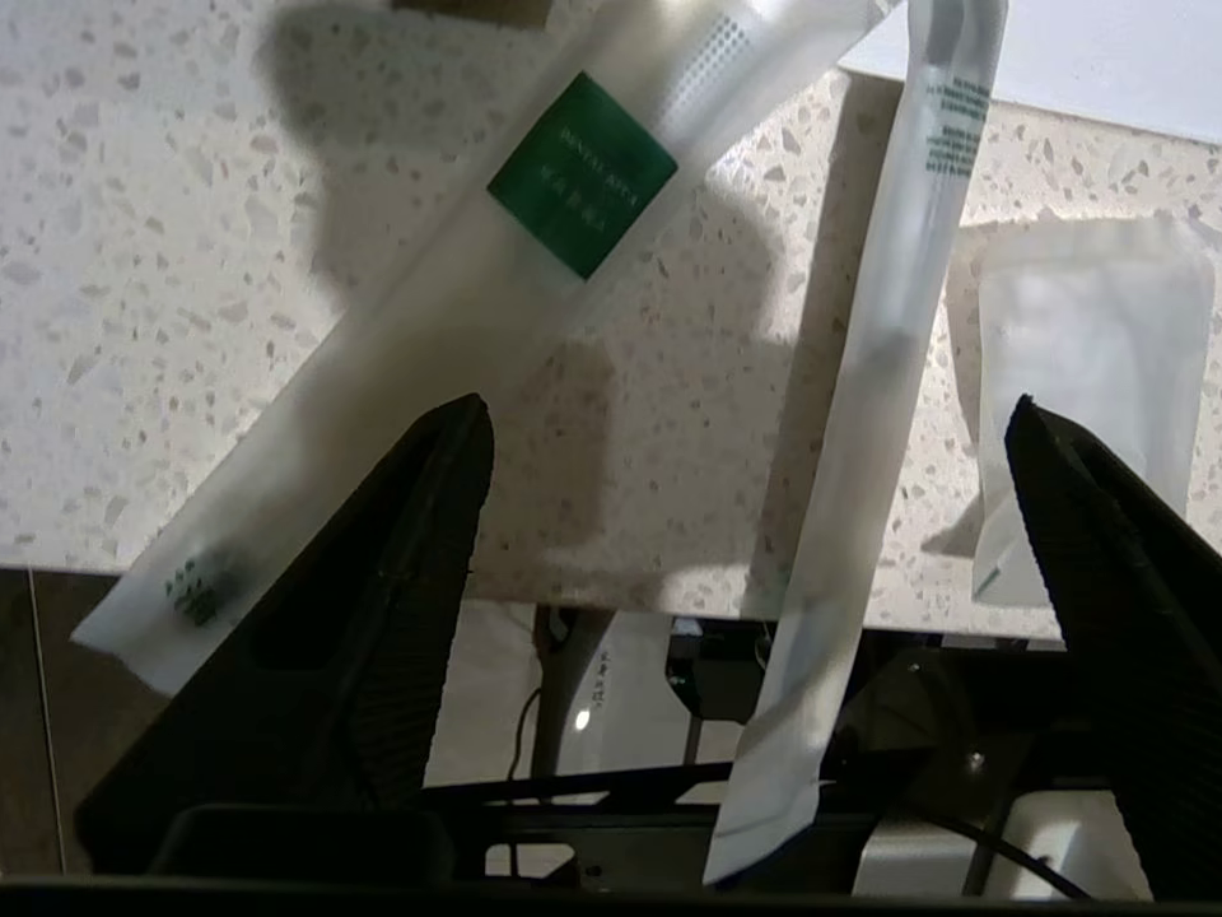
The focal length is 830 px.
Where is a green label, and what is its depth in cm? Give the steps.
Location: (583, 177)
Edge pixels: (532, 236), (632, 117)
Size in pixels = √((632 - 532)² + (236 - 117)²) = 155 px
Physical size ≈ 2.9 cm
Distance = focal length · physical size / size in pixels = 830 · 2.9 / 155 = 15.5 cm
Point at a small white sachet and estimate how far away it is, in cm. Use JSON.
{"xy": [1091, 368], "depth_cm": 17.5}
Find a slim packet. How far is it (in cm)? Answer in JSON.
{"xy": [887, 381], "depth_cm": 16.9}
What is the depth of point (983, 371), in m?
0.180
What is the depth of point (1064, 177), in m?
0.179
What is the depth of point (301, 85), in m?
0.154
